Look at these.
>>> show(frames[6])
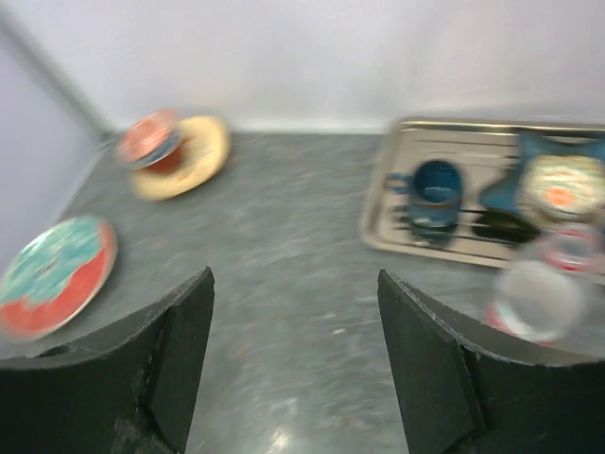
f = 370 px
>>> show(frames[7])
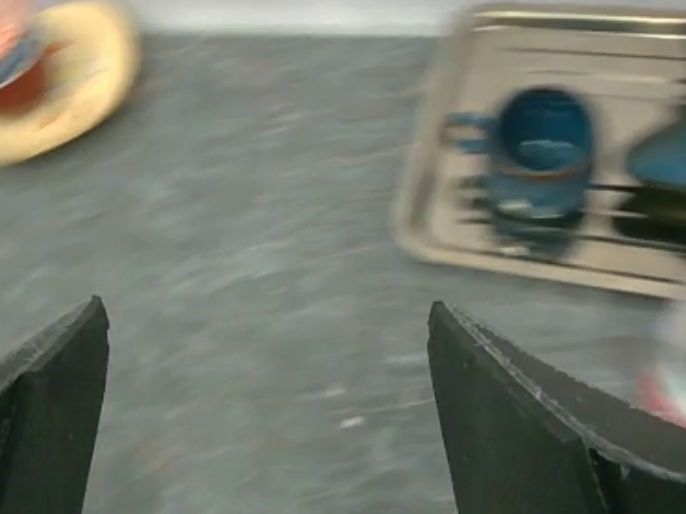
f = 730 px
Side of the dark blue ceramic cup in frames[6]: right.
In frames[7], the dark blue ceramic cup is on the right.
